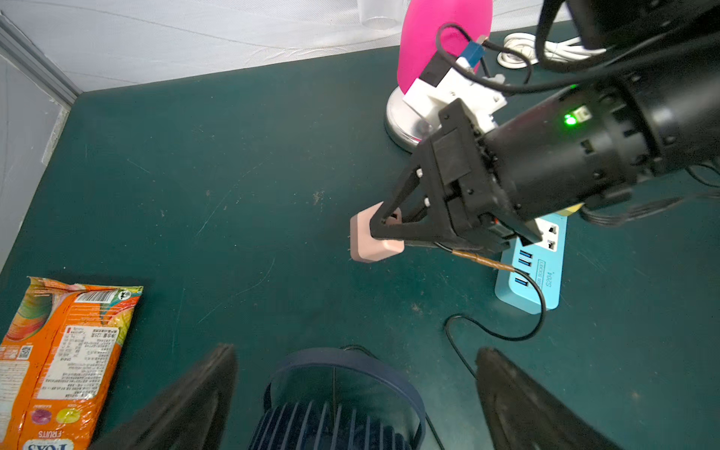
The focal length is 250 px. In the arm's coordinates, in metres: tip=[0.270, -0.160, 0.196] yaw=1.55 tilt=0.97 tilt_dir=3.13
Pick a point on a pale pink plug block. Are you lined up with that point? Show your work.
Pale pink plug block: pixel (368, 249)
Spot straight below the gripper: (360, 365)
Gap right in the image ≈ 0.008 m
Gap up in the image ≈ 0.079 m
Image right, in the arm's axes = (cos(yaw), sin(yaw)) = (cos(1.55), sin(1.55)) = (0.021, 1.000)
Image up, in the arm's axes = (-sin(yaw), cos(yaw)) = (-1.000, 0.021)
Move = gap right · image right + gap up · image up = 0.008 · (0.021, 1.000) + 0.079 · (-1.000, 0.021) = (-0.079, 0.010) m
New position = tip + move = (0.270, -0.160) + (-0.079, 0.010) = (0.191, -0.150) m
Length of the move = √((-0.079)² + 0.010²) = 0.080 m
Lined up (within 0.02 m)? 0.080 ≥ 0.02, so no
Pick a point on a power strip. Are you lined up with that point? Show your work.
Power strip: pixel (538, 258)
Spot straight below the gripper: (360, 365)
Gap right in the image ≈ 0.193 m
Gap up in the image ≈ 0.093 m
Image right, in the arm's axes = (cos(yaw), sin(yaw)) = (cos(1.55), sin(1.55)) = (0.021, 1.000)
Image up, in the arm's axes = (-sin(yaw), cos(yaw)) = (-1.000, 0.021)
Move = gap right · image right + gap up · image up = 0.193 · (0.021, 1.000) + 0.093 · (-1.000, 0.021) = (-0.089, 0.195) m
New position = tip + move = (0.270, -0.160) + (-0.089, 0.195) = (0.181, 0.035) m
Length of the move = √((-0.089)² + 0.195²) = 0.214 m
Lined up (within 0.02 m)? 0.214 ≥ 0.02, so no
